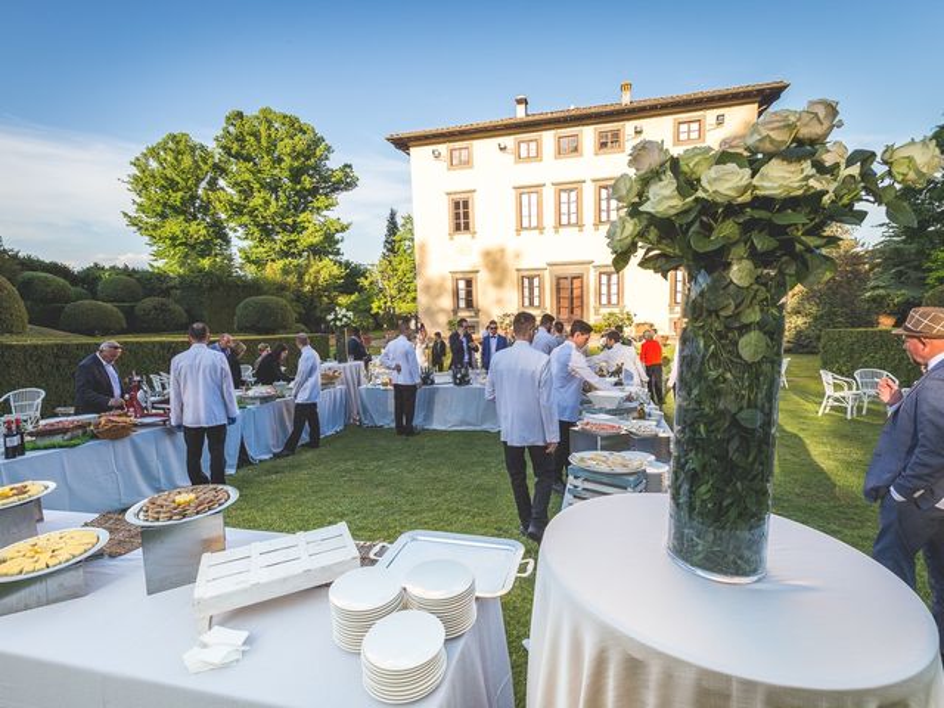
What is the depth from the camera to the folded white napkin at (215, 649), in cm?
145.3
